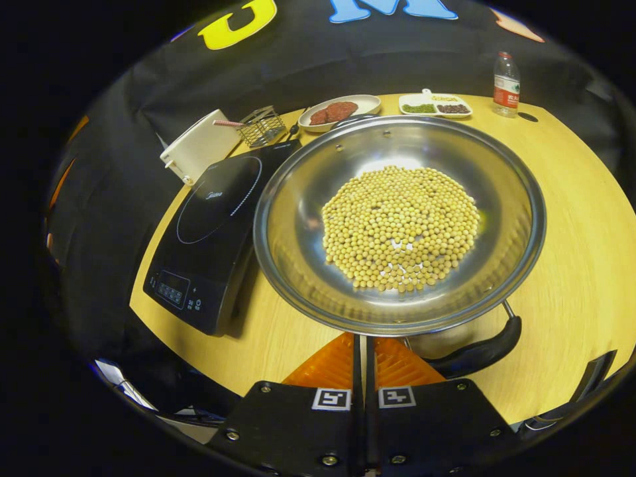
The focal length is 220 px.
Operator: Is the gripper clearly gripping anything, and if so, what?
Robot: No, the gripper doesn't appear to be gripping anything.
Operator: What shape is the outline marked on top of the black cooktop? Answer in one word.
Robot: Circle
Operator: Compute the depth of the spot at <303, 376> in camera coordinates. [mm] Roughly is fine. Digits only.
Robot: 82
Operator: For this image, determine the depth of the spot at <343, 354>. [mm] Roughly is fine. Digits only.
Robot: 101
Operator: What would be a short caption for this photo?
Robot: Soybeans in a metal pan
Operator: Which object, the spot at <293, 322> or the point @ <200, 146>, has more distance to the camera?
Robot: point @ <200, 146>
